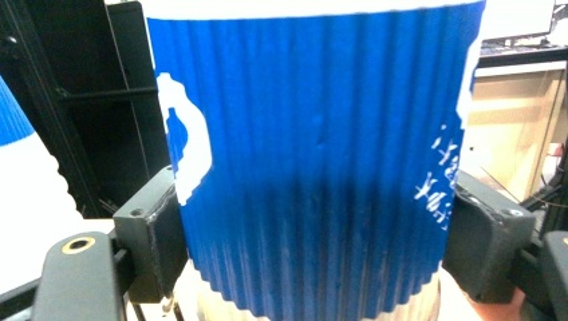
Estimate the distance from the camera to the spot at pixel x=62, y=209. Use meters.
Close to 0.186 metres.
depth from camera for the spot at pixel x=119, y=40
Use meters.
The depth is 1.174 metres.
Tell me: the spot at pixel x=303, y=282 or the spot at pixel x=40, y=75, which is nearer the camera?
the spot at pixel x=303, y=282
please estimate depth for the spot at pixel x=543, y=142
Use meters.
1.394 metres, roughly.
I'd like the distance from the camera to the spot at pixel x=54, y=38. Use meters.
That's 1.132 metres.
Calculate the distance from the spot at pixel x=55, y=20 to the spot at pixel x=119, y=40. Use meters.
I'd say 0.224 metres.
Are the camera and the spot at pixel x=55, y=20 less than 0.5 metres apart? Yes or no?
No
Report the point-to-point distance between the spot at pixel x=62, y=209 and the spot at pixel x=54, y=38. Use meters.
I'd say 1.314 metres.
